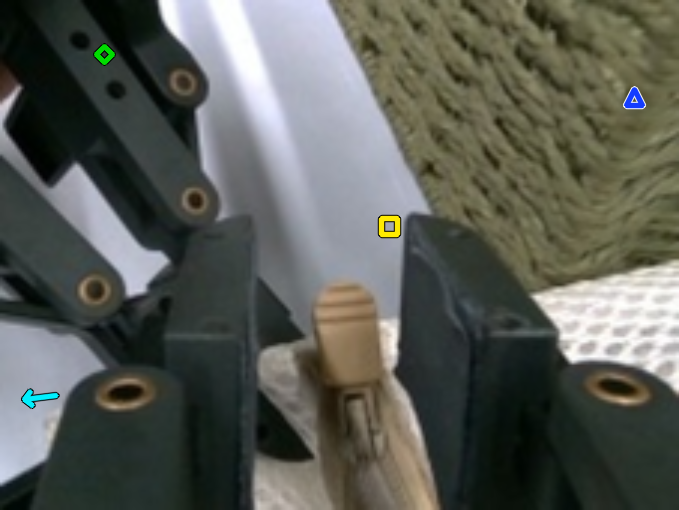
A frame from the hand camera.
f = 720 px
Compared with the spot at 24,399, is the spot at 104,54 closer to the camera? Yes.
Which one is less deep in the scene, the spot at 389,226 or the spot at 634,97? spot at 634,97
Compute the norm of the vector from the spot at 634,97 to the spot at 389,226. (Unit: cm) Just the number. 9.5
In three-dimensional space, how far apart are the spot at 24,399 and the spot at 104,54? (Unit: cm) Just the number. 9.2
